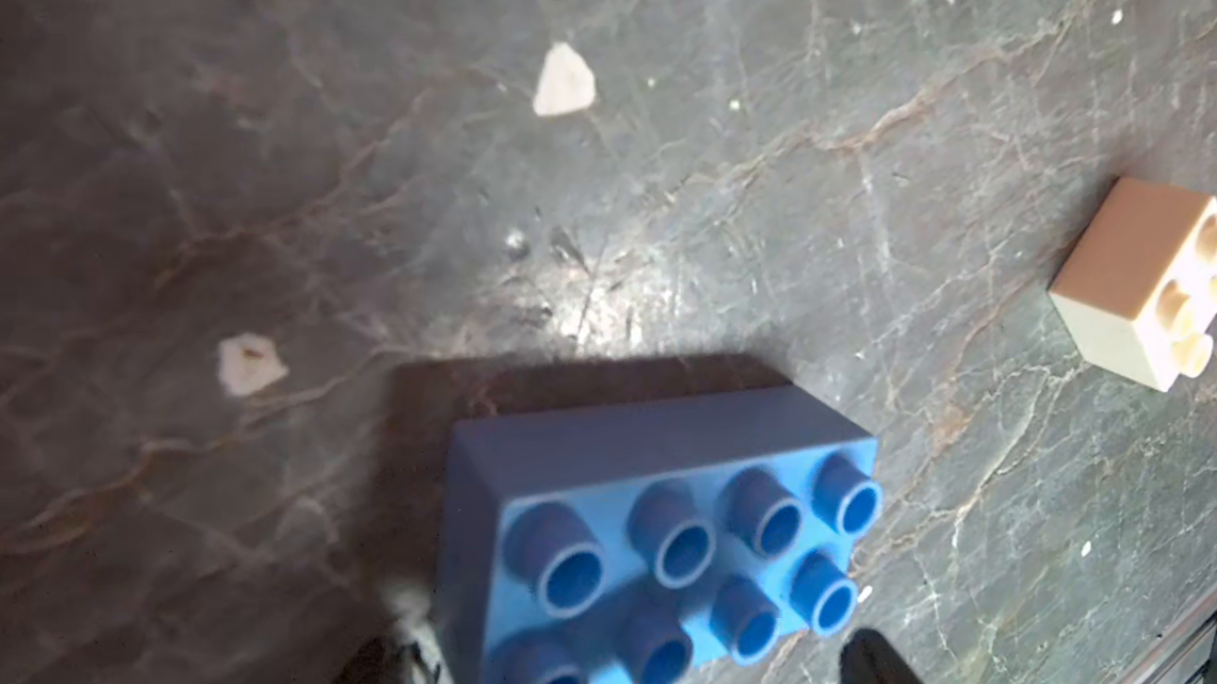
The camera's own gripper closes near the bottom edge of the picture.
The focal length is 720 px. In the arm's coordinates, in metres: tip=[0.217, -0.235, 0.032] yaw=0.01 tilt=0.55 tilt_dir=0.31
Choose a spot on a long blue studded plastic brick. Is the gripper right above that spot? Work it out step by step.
Long blue studded plastic brick: pixel (661, 547)
Spot straight below the gripper: (624, 673)
Error right in the picture ≈ 0.003 m
Error up in the picture ≈ 0.019 m
Picture right, in the arm's axes = (cos(yaw), sin(yaw)) = (cos(0.01), sin(0.01)) = (1.000, 0.010)
Picture up, in the arm's axes = (-sin(yaw), cos(yaw)) = (-0.010, 1.000)
Move = error right × picture right + error up × picture up = 0.003 × (1.000, 0.010) + 0.019 × (-0.010, 1.000) = (0.003, 0.019) m
New position = tip + move = (0.217, -0.235) + (0.003, 0.019) = (0.220, -0.216) m
Distance to move = √(0.003² + 0.019²) = 0.019 m
Lined up (within 0.02 m)? 0.019 < 0.02, so yes
